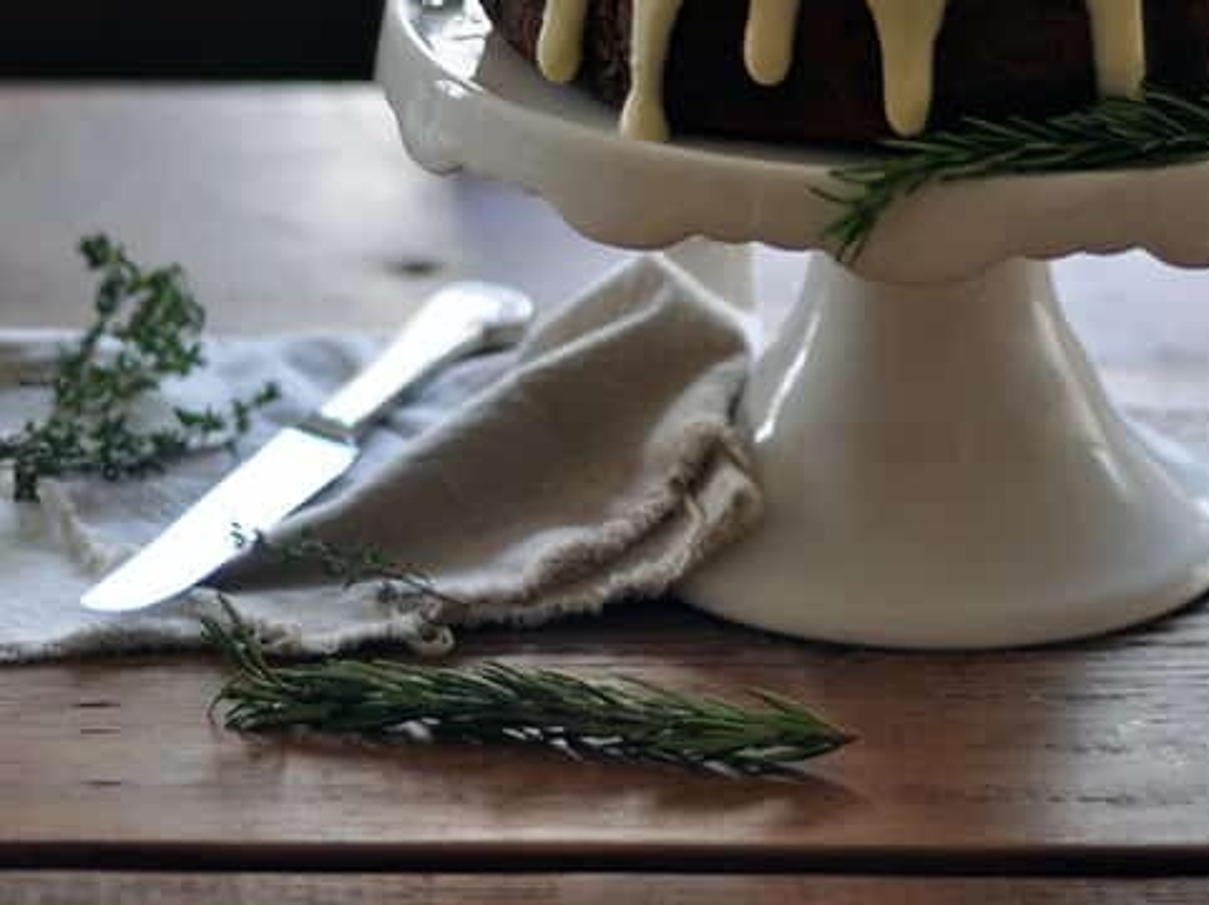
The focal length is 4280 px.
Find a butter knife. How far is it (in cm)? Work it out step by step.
Pixel: (312, 448)
Edges: (96, 609), (519, 292)
Size in pixels = √((519 - 96)² + (609 - 292)²) = 529 px
Real size ≈ 14.2 cm
Distance from the camera = focal length · real size / size in pixels = 4280 · 14.2 / 529 = 114.9 cm
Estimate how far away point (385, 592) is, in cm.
108.4
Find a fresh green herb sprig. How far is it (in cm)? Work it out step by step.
Pixel: (508, 710)
Edges: (227, 680), (845, 740)
Size in pixels = √((845 - 227)² + (740 - 680)²) = 621 px
Real size ≈ 14.9 cm
Distance from the camera = focal length · real size / size in pixels = 4280 · 14.9 / 621 = 102.7 cm
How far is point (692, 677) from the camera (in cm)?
106.0
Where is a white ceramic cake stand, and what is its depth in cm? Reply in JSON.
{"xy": [953, 333], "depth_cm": 113.0}
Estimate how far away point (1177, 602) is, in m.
1.105
